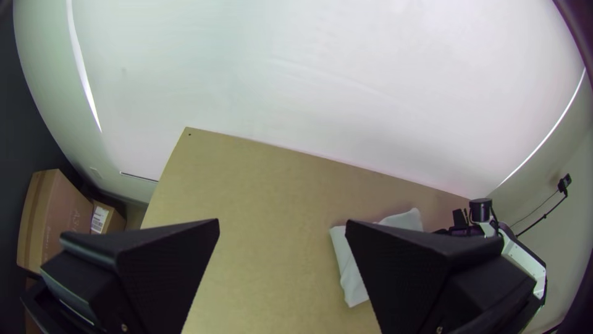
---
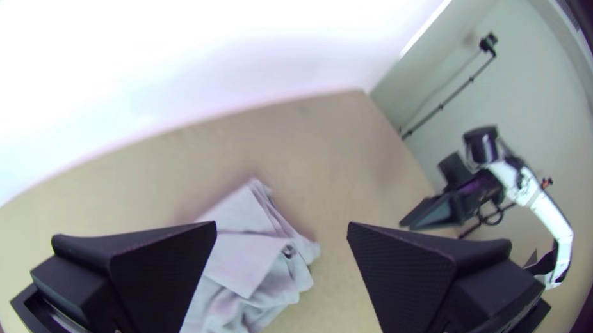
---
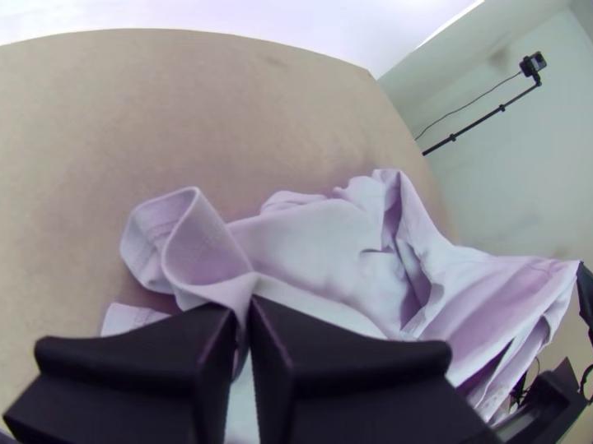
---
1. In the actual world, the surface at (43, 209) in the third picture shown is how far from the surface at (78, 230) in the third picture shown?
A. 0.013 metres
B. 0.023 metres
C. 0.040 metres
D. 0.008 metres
B.
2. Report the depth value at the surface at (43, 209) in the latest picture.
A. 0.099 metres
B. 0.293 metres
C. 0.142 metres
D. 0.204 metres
A.
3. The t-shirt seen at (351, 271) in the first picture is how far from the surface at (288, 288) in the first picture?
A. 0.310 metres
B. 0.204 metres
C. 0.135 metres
C.
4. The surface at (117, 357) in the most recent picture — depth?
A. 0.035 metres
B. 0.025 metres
A.
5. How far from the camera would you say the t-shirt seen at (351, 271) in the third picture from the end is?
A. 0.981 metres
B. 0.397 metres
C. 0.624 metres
B.
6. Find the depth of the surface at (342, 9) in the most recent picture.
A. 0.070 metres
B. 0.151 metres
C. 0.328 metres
C.
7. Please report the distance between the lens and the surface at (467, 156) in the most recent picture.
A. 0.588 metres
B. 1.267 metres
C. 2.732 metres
B.
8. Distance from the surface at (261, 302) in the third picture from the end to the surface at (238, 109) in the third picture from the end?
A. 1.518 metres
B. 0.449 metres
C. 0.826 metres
B.
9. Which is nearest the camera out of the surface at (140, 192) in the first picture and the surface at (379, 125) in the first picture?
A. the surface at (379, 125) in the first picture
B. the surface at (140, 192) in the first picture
A.
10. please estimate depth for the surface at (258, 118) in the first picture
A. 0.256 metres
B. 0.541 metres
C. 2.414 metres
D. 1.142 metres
B.
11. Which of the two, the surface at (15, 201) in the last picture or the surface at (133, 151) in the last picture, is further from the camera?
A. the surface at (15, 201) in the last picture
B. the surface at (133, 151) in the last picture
B.
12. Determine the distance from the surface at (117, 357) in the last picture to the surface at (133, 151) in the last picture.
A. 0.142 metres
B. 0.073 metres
A.
